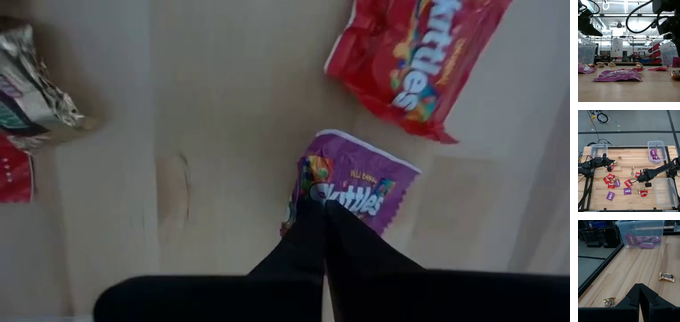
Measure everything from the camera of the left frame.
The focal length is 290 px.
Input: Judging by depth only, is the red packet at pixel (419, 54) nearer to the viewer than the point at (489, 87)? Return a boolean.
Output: True
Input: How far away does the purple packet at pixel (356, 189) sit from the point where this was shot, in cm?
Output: It's 11.8 cm away.
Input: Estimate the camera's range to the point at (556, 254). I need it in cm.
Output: Somewhere near 18.7 cm.
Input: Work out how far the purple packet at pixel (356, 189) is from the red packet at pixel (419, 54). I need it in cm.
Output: They're about 6.2 cm apart.
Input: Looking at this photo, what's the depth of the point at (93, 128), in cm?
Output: Depth: 12.2 cm.
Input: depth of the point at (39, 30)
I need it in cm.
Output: It's 10.9 cm away.
